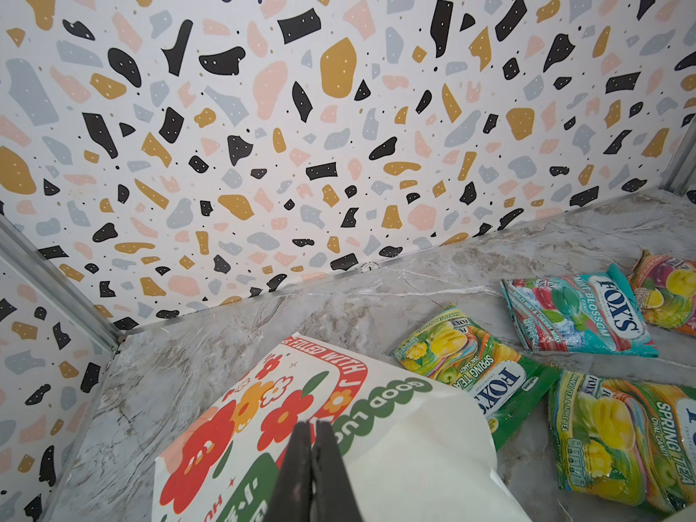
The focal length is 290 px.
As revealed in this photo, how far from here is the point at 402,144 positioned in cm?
51.4

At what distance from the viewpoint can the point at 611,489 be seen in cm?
29.6

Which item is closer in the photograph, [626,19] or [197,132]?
[197,132]

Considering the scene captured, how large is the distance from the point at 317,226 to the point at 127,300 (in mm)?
419

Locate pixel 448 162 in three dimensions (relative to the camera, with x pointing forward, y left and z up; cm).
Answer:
(55.1, -17.4, 16.1)

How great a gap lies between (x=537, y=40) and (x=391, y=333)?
455 mm

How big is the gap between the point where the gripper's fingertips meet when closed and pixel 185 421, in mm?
442

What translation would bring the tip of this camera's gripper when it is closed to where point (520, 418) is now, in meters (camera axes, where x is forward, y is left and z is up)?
(0.263, -0.209, -0.115)

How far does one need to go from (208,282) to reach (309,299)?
0.216 m

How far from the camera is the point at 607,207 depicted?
62.8 cm

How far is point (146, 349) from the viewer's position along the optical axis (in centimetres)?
53.1

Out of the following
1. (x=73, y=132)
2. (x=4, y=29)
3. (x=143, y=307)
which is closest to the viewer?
(x=4, y=29)

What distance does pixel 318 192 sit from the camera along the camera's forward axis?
526 millimetres

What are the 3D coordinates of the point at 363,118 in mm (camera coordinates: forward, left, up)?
(476, -21, 208)

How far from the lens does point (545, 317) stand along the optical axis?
0.424 meters

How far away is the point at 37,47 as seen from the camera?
33.0 cm

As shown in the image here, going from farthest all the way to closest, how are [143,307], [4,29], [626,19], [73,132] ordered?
[143,307]
[626,19]
[73,132]
[4,29]

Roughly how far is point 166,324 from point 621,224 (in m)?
0.905

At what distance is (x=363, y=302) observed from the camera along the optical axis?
0.541 metres

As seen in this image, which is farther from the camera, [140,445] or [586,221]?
[586,221]

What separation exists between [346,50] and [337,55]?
0.014m

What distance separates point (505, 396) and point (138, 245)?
616mm

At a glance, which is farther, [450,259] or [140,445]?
[450,259]

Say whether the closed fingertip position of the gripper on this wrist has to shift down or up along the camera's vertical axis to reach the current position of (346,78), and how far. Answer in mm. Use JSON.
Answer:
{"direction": "up", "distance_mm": 302}

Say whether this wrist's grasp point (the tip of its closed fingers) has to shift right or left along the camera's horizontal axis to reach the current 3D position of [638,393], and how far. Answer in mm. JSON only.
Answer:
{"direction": "right", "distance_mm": 323}

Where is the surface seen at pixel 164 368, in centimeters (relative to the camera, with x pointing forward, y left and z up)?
(49.3, 33.8, -18.4)

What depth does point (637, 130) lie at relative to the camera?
595mm
